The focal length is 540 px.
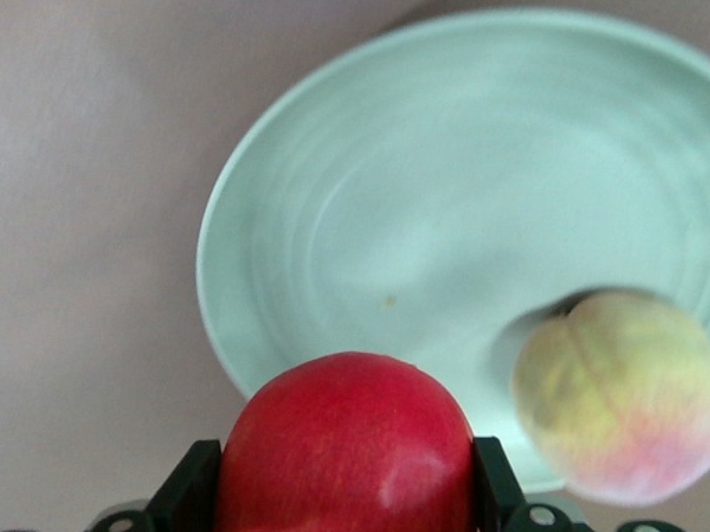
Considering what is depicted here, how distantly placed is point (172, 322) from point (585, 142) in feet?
0.658

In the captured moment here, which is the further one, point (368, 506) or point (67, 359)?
point (67, 359)

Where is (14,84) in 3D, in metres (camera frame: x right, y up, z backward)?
(-0.126, 0.067, -0.203)

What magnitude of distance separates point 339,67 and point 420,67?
0.026 meters

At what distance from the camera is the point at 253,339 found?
0.804 feet

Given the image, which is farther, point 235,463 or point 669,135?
point 669,135

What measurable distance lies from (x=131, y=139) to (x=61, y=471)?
257mm

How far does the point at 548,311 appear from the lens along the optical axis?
0.751 ft

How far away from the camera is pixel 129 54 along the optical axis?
0.191 meters

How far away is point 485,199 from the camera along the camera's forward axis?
203mm

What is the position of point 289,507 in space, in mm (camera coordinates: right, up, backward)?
(-15, -55, -122)

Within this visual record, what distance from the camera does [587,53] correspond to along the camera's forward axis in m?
0.160

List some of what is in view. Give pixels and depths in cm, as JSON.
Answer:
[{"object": "pomegranate", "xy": [346, 482], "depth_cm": 12.2}]

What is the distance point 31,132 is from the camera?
0.704 ft

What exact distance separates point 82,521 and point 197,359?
0.691ft

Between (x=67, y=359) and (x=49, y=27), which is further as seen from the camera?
(x=67, y=359)

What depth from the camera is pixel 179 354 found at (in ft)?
0.913

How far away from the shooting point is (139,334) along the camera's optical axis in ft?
0.895
